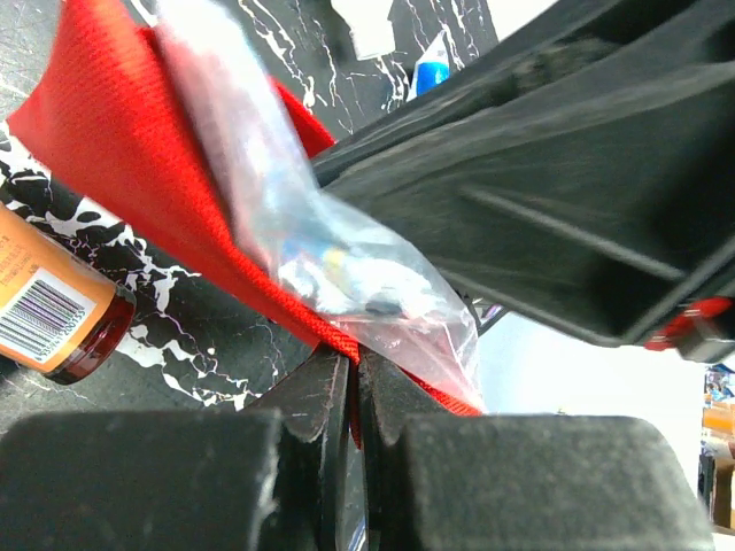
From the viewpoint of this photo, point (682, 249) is 9 cm away.
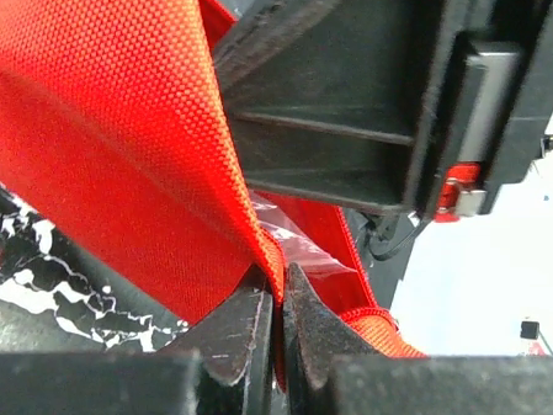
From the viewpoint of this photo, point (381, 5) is 10 cm away.
